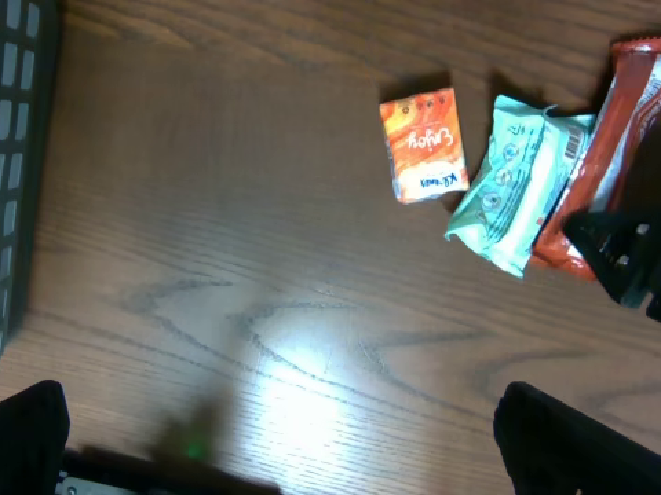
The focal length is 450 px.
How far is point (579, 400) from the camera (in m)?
0.38
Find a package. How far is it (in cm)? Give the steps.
Pixel: (422, 124)
Edge pixels: (416, 95), (434, 197)
Apparent size = √((434 − 416)² + (197 − 95)²) = 104 px
Physical size ≈ 7.3 cm
Depth = focal length × physical size ÷ apparent size = 450 × 7.3 ÷ 104 = 31.6 cm
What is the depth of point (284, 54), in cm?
34.6
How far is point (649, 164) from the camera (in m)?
0.34
